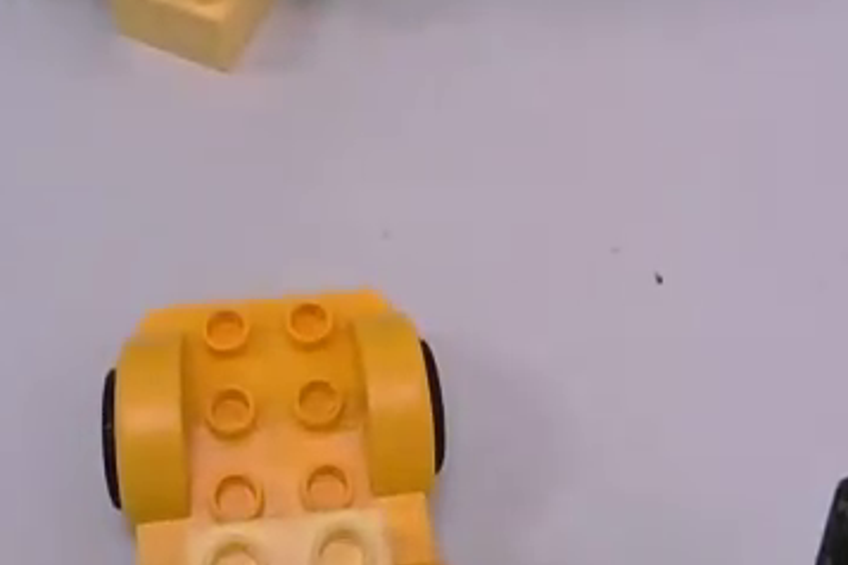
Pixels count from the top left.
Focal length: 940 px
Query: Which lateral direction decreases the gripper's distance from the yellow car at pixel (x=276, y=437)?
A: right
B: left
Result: B
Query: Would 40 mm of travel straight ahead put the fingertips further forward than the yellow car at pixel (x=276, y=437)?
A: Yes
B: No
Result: B
